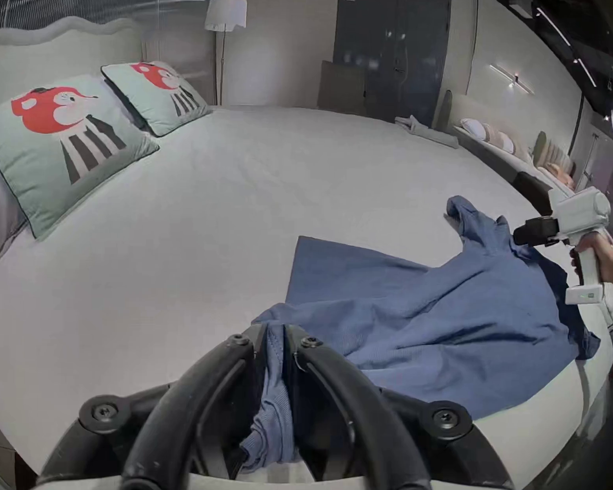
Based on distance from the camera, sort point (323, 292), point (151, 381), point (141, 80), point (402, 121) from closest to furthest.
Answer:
1. point (151, 381)
2. point (323, 292)
3. point (141, 80)
4. point (402, 121)

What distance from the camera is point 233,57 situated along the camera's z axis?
5.990ft

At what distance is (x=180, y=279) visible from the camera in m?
0.224

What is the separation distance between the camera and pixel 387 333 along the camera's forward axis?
0.591 feet

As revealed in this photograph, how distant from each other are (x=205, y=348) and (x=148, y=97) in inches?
33.97

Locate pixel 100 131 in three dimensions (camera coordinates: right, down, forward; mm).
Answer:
(-465, -259, 312)

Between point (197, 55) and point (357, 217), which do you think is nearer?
point (357, 217)

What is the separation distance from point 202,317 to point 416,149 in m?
0.871

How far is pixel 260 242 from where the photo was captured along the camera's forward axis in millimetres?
283

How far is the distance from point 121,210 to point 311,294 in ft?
1.150

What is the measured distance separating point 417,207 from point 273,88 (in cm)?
252.2

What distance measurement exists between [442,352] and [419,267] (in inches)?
4.42

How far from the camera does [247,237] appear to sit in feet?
0.939

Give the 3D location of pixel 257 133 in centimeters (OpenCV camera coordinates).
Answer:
(-15.2, -35.8, 64.0)

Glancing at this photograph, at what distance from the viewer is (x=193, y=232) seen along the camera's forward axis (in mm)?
280

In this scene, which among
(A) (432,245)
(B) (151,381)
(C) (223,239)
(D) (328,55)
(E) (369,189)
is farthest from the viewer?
(D) (328,55)

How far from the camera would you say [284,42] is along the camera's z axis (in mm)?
1786

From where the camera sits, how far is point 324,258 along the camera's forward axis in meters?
0.270

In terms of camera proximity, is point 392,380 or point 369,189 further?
point 369,189

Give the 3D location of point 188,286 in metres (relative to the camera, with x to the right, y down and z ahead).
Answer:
(-0.128, 0.047, 0.219)

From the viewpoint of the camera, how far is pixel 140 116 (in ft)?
1.795

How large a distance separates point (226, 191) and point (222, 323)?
24.6cm

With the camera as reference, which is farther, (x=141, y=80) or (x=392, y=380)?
(x=141, y=80)
